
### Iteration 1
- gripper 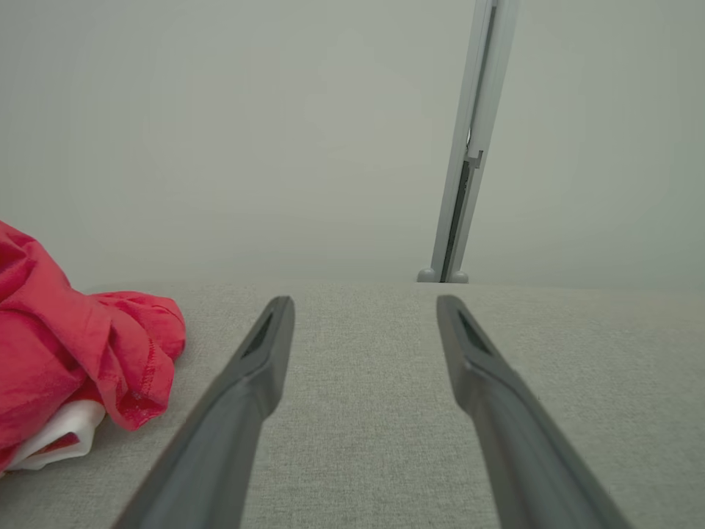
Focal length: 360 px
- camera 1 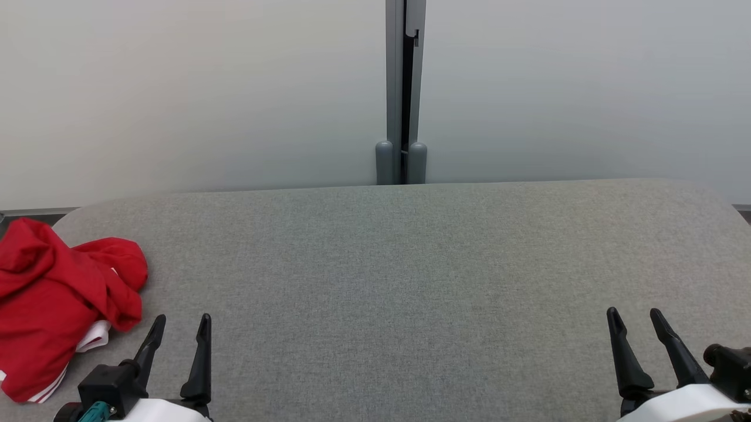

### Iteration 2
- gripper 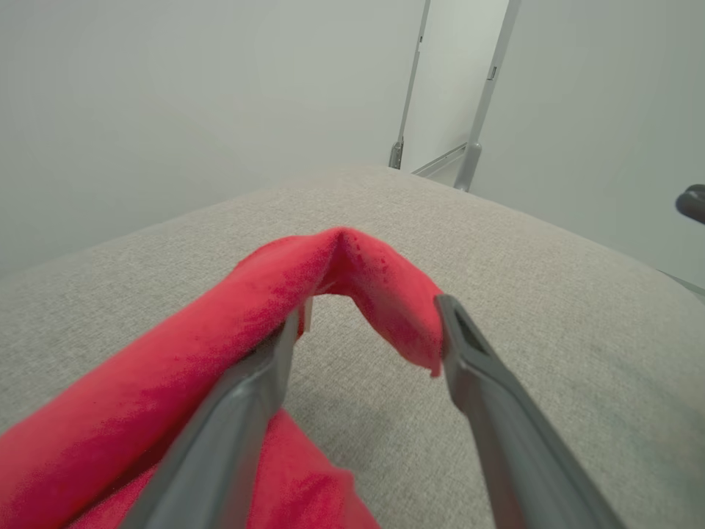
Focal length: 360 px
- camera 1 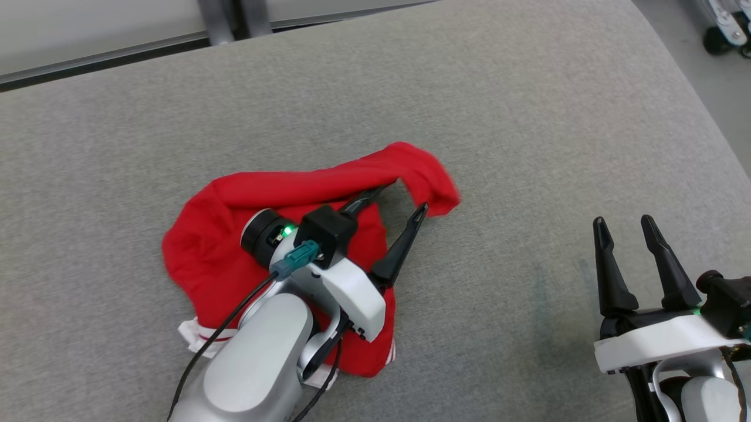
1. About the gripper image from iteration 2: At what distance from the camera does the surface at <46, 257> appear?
The surface at <46, 257> sits about 53.5 cm away.
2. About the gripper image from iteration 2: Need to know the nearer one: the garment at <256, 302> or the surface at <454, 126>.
The closer one is the garment at <256, 302>.
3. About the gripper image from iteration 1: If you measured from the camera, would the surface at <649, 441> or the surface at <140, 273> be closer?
The surface at <649, 441>, it seems.
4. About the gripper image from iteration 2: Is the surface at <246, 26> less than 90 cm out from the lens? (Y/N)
Y.
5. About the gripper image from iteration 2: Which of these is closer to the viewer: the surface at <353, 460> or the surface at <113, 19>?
Closer: the surface at <353, 460>
